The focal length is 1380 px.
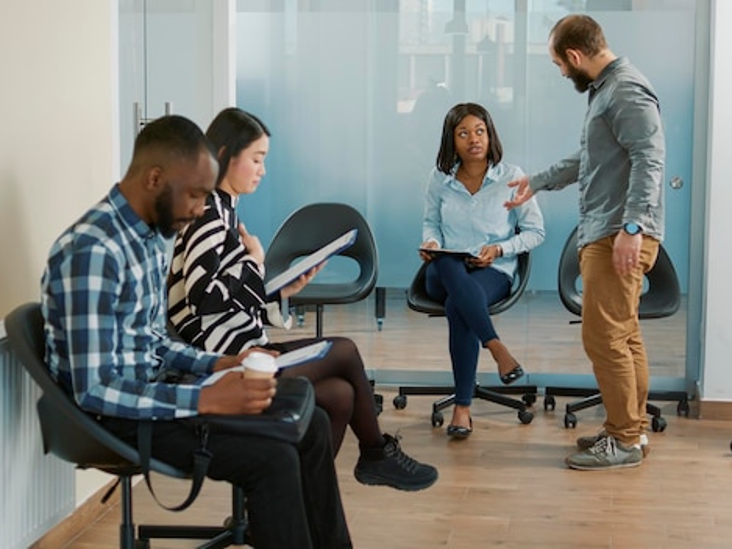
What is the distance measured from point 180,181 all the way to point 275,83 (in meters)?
3.44

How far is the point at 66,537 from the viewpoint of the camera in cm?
400

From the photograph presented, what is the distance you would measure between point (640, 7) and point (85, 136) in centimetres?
301

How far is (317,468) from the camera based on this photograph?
344 centimetres

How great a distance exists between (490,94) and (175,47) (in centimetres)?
150

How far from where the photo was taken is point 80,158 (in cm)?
412

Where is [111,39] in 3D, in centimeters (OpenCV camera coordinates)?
(-81, -75, 436)

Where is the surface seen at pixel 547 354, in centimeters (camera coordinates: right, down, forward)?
(84, 37, 644)

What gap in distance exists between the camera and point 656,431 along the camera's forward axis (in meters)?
5.67

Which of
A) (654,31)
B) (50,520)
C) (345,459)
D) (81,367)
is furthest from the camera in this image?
(654,31)

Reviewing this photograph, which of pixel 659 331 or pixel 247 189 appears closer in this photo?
pixel 247 189

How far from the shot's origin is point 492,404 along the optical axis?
6193 mm

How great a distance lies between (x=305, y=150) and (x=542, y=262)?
4.05ft

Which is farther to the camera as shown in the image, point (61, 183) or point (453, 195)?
point (453, 195)

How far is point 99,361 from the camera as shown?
298 centimetres

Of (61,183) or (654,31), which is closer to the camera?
(61,183)

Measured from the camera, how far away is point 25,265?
3.75m

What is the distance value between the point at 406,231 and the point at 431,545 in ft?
8.57

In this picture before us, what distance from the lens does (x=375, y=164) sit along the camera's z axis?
6517 millimetres

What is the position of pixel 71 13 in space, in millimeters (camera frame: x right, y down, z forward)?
(-863, -765, 4005)

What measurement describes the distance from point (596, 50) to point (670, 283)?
1.33 metres

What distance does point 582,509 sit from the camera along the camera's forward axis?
4525 millimetres

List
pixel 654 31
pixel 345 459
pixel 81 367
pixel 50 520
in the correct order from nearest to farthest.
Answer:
pixel 81 367, pixel 50 520, pixel 345 459, pixel 654 31
